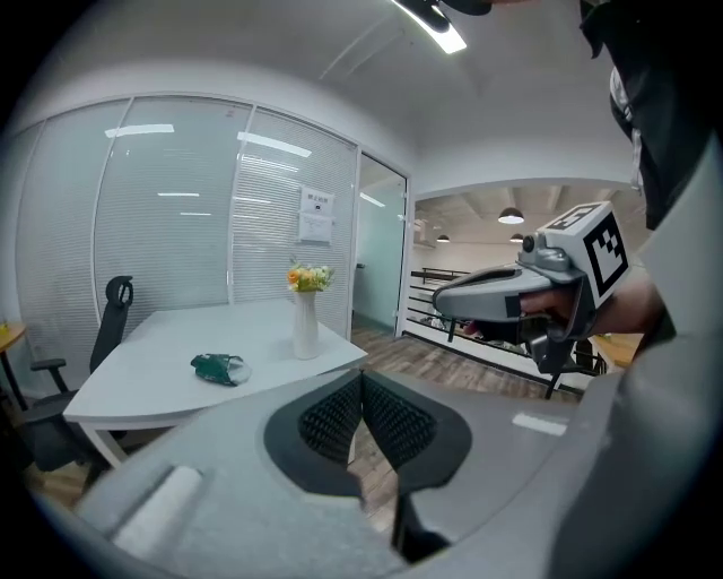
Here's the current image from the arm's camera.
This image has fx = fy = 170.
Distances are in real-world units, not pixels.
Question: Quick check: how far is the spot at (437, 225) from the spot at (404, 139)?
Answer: 6.4 ft

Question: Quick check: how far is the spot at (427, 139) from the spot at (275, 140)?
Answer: 7.4 ft

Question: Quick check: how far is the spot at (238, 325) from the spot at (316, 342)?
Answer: 1.7 ft

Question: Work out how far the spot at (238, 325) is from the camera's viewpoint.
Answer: 2.5 ft

